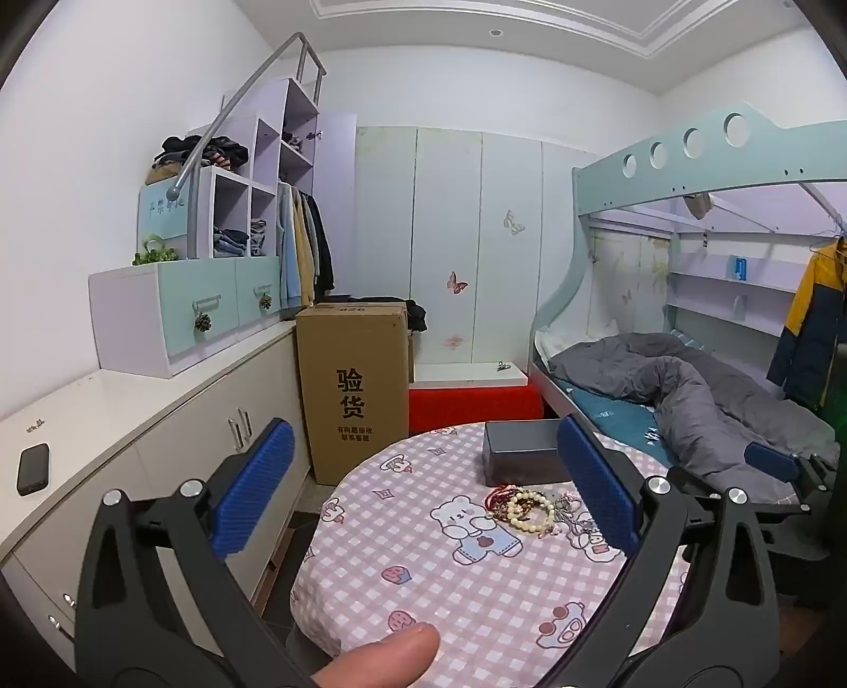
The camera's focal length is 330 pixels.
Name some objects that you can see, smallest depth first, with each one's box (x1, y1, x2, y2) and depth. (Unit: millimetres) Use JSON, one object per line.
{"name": "dark gray box", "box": [482, 419, 572, 487], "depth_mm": 429}
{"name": "folded clothes pile", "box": [146, 135, 249, 185], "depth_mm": 830}
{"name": "folded clothes pile", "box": [213, 228, 249, 258], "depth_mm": 895}
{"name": "folded clothes pile", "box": [250, 219, 266, 257], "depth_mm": 1191}
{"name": "large cardboard box", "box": [296, 303, 409, 485], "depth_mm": 1257}
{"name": "hanging clothes", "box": [277, 182, 301, 308], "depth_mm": 1291}
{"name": "hanging clothes", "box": [292, 187, 315, 307], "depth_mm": 1385}
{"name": "hanging clothes", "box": [301, 194, 335, 299], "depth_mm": 1678}

